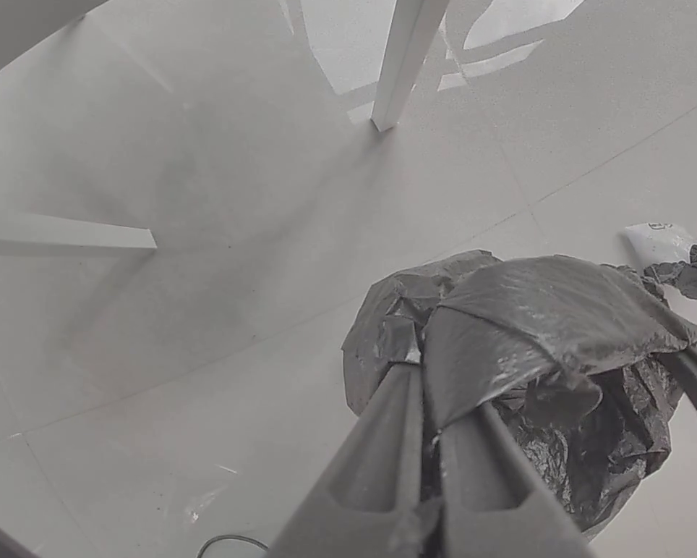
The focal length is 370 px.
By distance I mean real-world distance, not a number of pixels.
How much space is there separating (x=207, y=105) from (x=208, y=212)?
135mm

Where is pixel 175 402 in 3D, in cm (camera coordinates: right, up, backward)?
(-21.5, -16.0, -46.5)

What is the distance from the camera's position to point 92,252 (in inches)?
13.00

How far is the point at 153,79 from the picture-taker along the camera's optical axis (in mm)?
426

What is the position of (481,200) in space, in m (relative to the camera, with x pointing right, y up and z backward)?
(0.168, 0.095, -0.447)

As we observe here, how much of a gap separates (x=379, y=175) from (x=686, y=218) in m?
0.51

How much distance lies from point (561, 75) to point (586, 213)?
210 mm

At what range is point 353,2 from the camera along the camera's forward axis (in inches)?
16.48

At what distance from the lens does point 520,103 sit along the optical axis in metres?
0.43

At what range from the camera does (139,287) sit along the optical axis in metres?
0.45

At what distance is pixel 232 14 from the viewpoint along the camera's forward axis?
418mm

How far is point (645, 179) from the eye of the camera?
1.467 feet

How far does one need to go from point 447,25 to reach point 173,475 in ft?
2.34

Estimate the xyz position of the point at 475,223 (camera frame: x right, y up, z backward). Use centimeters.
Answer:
(15.8, 6.6, -45.0)

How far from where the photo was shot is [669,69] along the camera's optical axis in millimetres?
428

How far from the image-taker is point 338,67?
0.43 metres

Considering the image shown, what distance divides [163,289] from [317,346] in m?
0.20

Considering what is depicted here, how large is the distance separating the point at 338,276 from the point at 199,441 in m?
0.28
